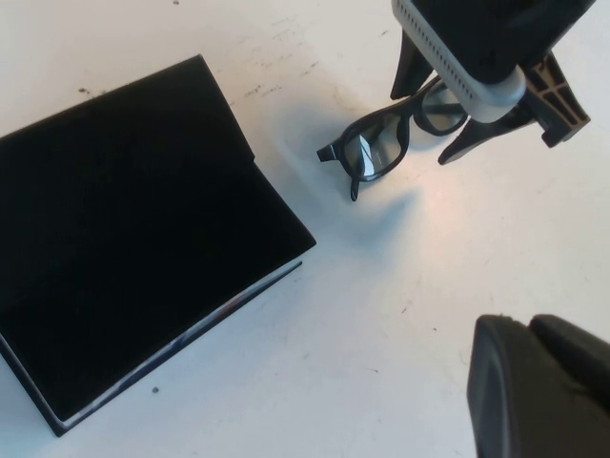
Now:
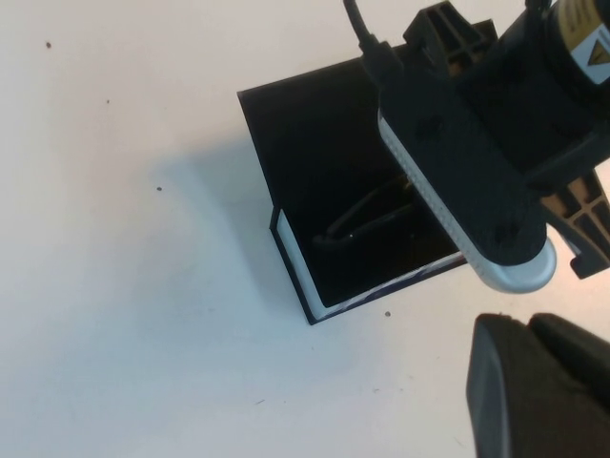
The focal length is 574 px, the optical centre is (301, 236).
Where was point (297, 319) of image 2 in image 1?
[41, 434]
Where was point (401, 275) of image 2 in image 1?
[151, 354]
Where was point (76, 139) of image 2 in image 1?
out of view
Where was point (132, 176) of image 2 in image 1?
out of view
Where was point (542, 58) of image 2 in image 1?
moved
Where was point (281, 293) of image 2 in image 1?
[15, 408]
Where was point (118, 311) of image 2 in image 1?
out of view
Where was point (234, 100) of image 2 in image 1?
out of view
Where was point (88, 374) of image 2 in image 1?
out of view
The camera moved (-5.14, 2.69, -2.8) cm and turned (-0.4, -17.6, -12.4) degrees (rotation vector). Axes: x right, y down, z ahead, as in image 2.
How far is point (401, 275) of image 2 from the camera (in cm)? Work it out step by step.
Match in image 1: (151, 354)
Lens distortion: small
Corrected for the turn = (151, 354) rotated by (0.4, 17.6, 12.4) degrees = (309, 331)
Disparity in x = 309 − 401 = -92 px
Pixels from centre = 309 − 301 = 8 px
Depth = (focal length × move right − pixels from centre × move ahead) / disparity = (574 × (-5.14) − 8 × (-2.8)) / (-92) = (-2950.36 − (-22.4)) / (-92) = -2927.96 / (-92) = 31.8 cm
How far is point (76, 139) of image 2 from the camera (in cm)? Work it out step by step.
Match in image 1: out of view, so can't triangulate
Depth ≈ 37.7 cm
